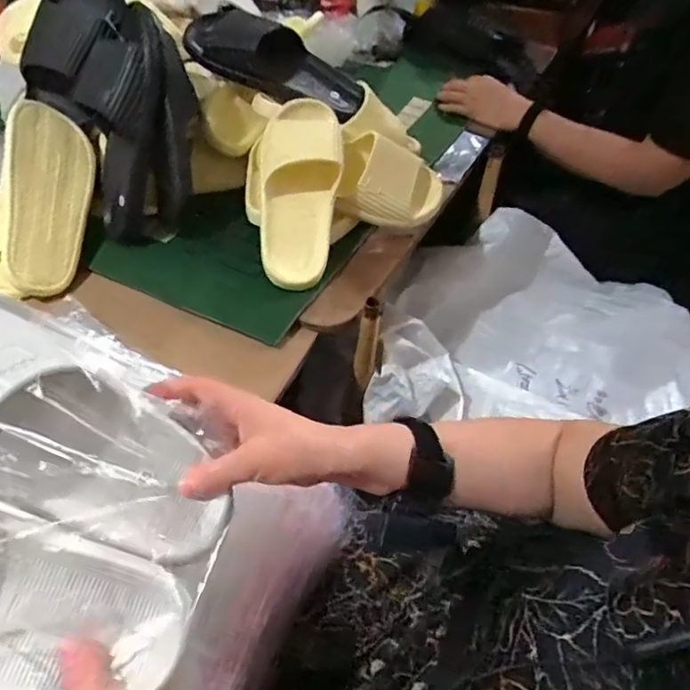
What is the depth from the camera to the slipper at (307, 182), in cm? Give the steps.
Edge pixels: (301, 99), (301, 290)
Physical size across the line of sight ≈ 23.7 cm
Size in the image = 290 - 99 = 191 px
Focal length ≈ 540 px
Distance from the camera = focal length × physical size / size in the image = 540 × 23.7 / 191 = 67.0 cm
